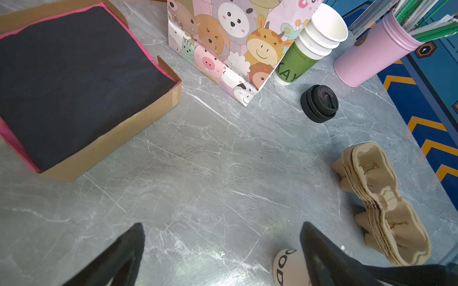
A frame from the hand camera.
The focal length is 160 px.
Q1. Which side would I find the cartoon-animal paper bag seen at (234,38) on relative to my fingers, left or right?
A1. right

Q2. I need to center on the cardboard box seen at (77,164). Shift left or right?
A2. left

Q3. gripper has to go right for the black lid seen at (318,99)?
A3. yep

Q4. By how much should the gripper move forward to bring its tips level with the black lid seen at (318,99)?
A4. 31.6 cm

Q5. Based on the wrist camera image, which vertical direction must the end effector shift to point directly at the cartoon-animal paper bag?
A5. up

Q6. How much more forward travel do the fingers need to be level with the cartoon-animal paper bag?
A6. 22.5 cm

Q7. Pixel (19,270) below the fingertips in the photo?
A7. yep

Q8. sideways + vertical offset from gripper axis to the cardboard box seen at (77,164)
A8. 18.7 cm to the left, then 2.9 cm down

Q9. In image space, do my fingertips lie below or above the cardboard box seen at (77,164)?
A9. below

